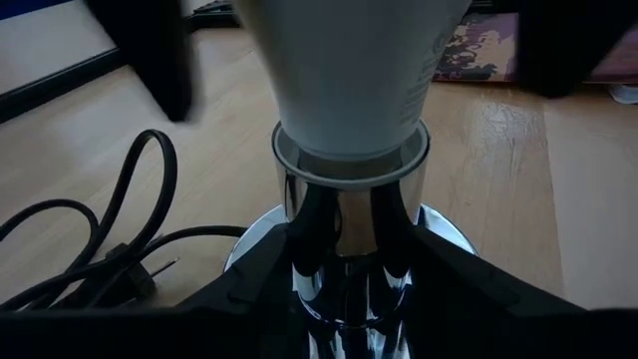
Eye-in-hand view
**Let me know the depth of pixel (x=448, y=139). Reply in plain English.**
Close to 21.0 centimeters.

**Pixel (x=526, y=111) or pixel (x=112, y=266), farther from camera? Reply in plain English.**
Pixel (x=526, y=111) is more distant.

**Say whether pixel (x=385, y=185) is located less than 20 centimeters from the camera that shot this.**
Yep.

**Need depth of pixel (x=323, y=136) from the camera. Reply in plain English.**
Depth: 6.8 centimeters.

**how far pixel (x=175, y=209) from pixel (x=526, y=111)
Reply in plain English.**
Looks like 24.1 centimeters.

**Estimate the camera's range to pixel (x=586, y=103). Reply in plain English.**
Depth: 22.2 centimeters.

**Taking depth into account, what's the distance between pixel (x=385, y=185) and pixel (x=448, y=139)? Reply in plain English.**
About 15.5 centimeters, straight-line.

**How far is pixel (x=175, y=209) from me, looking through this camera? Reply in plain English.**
Pixel (x=175, y=209) sits about 19.1 centimeters away.

